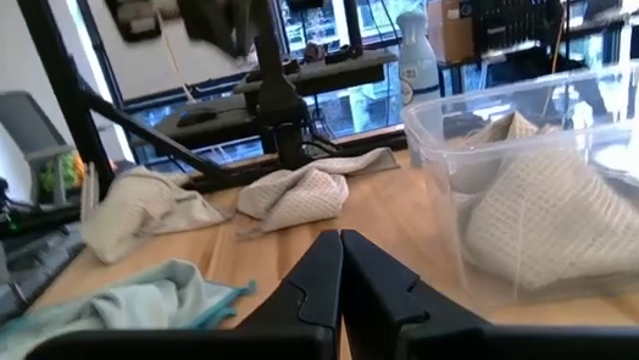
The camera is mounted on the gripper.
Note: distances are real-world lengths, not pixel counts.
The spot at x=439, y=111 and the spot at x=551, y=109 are 11.9 cm apart.
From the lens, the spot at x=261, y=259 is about 48.6 cm away.
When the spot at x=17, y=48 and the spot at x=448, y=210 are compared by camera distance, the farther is the spot at x=17, y=48.
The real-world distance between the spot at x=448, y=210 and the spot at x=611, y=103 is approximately 23.9 cm.
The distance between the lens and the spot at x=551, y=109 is 42.9 cm.
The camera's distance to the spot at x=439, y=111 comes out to 42.9 cm.
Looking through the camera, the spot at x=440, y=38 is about 247.8 cm away.
